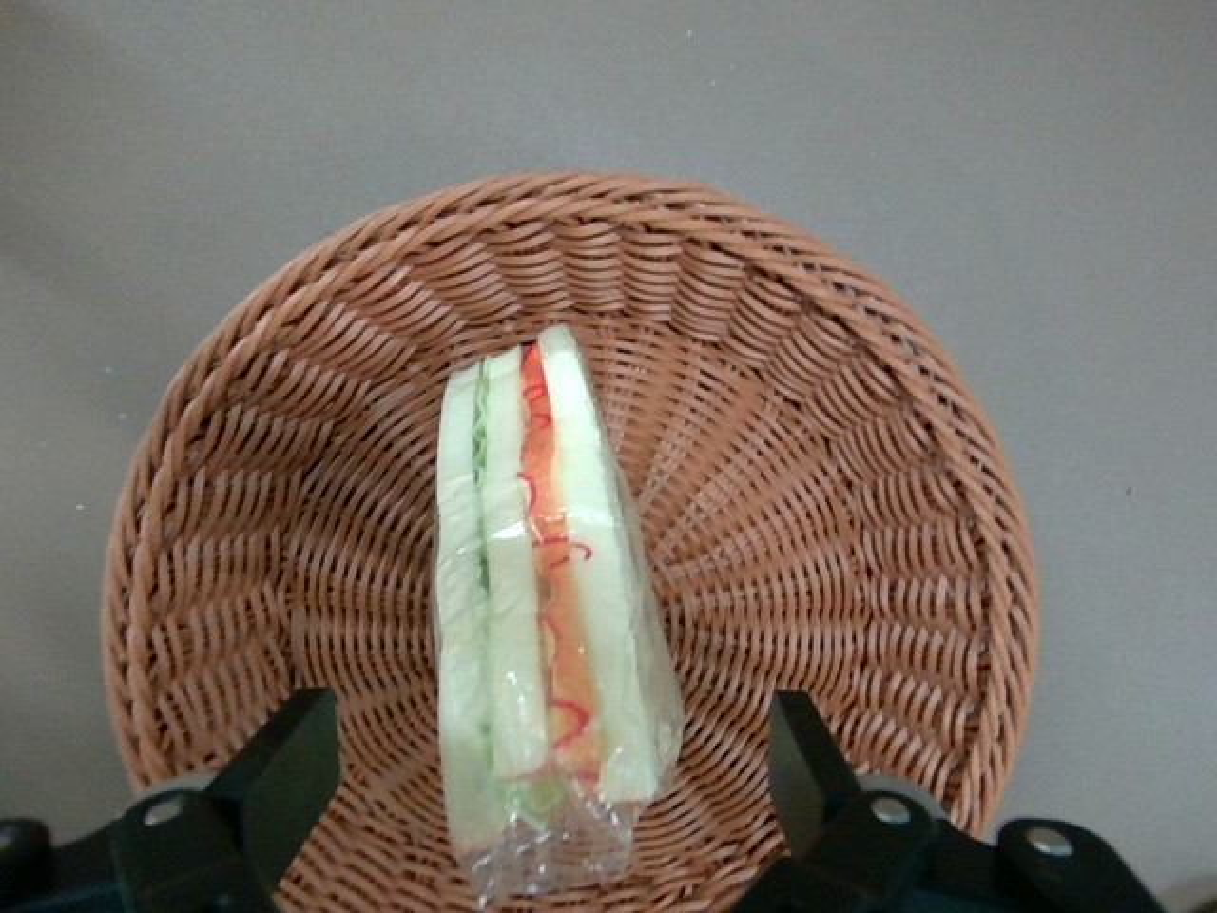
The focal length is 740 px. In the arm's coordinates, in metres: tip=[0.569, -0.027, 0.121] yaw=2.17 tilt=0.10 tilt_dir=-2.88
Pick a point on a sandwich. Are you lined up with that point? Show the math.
Sandwich: at (542, 628)
Spot straight below the gripper: (558, 702)
Error right in the image ≈ -0.005 m
Error up in the image ≈ 0.013 m
Image right, in the arm's axes = (cos(yaw), sin(yaw)) = (cos(2.17), sin(2.17)) = (-0.564, 0.826)
Image up, in the arm's axes = (-sin(yaw), cos(yaw)) = (-0.826, -0.564)
Move = error right × image right + error up × image up = -0.005 × (-0.564, 0.826) + 0.013 × (-0.826, -0.564) = (-0.008, -0.011) m
Target = tip + move = (0.569, -0.027) + (-0.008, -0.011) = (0.561, -0.038) m
Distance to move = √((-0.008)² + (-0.011)²) = 0.014 m
Lined up (within 0.02 m)? 0.014 < 0.02, so yes
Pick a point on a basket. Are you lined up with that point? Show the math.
Basket: at (835, 478)
Spot straight below the gripper: (558, 702)
Error right in the image ≈ 0.098 m
Error up in the image ≈ 0.039 m
Image right, in the arm's axes = (cos(yaw), sin(yaw)) = (cos(2.17), sin(2.17)) = (-0.564, 0.826)
Image up, in the arm's axes = (-sin(yaw), cos(yaw)) = (-0.826, -0.564)
Move = error right × image right + error up × image up = 0.098 × (-0.564, 0.826) + 0.039 × (-0.826, -0.564) = (-0.087, 0.059) m
Target = tip + move = (0.569, -0.027) + (-0.087, 0.059) = (0.482, 0.032) m
Distance to move = √((-0.087)² + 0.059²) = 0.105 m
Lined up (within 0.02 m)? 0.105 ≥ 0.02, so no
